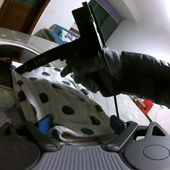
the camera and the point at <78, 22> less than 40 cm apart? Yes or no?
Yes.

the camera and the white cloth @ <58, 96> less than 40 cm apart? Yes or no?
Yes.

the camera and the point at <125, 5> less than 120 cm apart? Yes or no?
No.

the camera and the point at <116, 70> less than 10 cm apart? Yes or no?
No.

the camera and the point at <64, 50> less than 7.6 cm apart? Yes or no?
No.

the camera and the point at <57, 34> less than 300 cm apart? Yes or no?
Yes.

